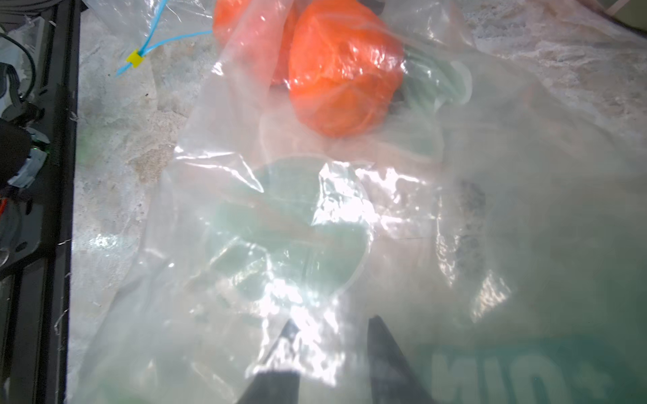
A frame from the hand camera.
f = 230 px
Operator: Is the robot's tool lined up with the orange seen at (347,56), allowing 50 mm of error? Reply YES or NO.
Robot: NO
Operator: From the fingertips, how far forward (along the gripper axis) is the orange seen at (347,56)? Tell me briefly.
Robot: 82 mm along the approach axis.
